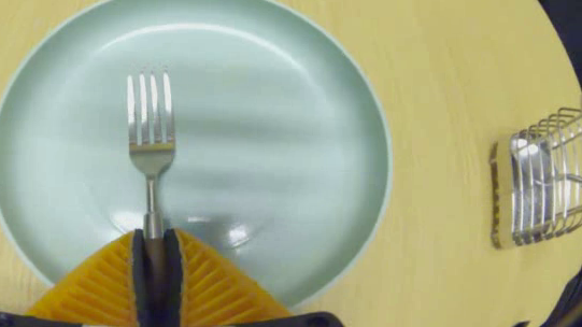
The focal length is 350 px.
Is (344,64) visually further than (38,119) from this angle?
Yes

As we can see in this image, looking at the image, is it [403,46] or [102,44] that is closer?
[102,44]

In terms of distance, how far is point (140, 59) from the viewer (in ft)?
0.550

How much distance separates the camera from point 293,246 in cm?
17.2

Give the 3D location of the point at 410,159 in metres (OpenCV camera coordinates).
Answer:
(0.080, 0.002, 0.220)

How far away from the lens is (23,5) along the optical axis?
15.5 centimetres

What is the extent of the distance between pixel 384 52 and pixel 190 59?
14.8cm

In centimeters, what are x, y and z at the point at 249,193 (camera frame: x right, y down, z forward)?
(-2.0, 1.7, 17.3)

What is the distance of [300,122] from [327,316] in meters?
0.129

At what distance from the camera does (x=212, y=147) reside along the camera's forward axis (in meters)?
0.172

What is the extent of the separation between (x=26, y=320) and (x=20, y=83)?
0.128 metres

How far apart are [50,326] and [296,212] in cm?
13.0

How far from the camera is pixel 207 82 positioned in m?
0.179

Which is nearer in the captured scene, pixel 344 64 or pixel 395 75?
pixel 344 64

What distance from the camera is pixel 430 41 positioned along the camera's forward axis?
27.0 cm

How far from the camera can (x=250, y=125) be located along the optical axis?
182 millimetres

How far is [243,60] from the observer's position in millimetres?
190

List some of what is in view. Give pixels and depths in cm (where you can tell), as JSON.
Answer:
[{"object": "wire cutlery holder", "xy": [552, 178]}, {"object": "pale green plate", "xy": [304, 119], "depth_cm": 19.4}, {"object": "metal fork", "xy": [152, 126], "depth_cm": 16.2}]
